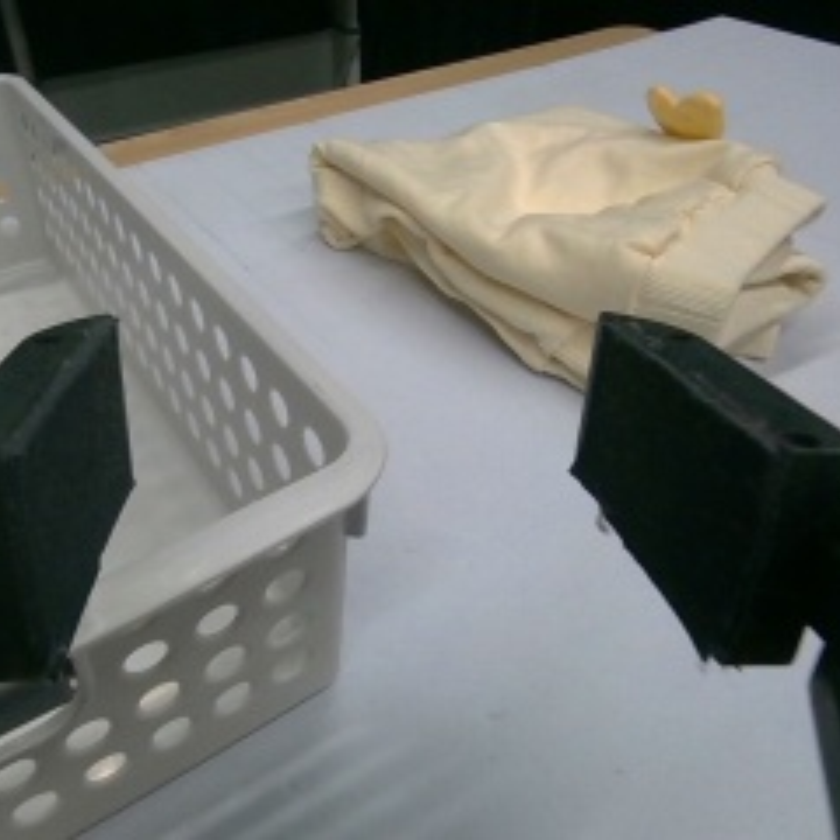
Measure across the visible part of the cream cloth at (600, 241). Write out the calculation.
Actual size ≈ 15.0 cm
Edges: (417, 267), (816, 212)
Apparent size = √((816 − 417)² + (267 − 212)²) = 403 px
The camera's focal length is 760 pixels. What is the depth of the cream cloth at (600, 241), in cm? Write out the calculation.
Depth = focal length × actual size ÷ apparent size = 760 × 15.0 ÷ 403 = 28.3 cm
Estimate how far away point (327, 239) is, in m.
0.366
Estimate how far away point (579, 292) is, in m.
0.263
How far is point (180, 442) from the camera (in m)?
0.256
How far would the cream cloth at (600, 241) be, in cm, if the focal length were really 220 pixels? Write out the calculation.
Depth = focal length × actual size ÷ apparent size = 220 × 15.0 ÷ 403 = 8.2 cm
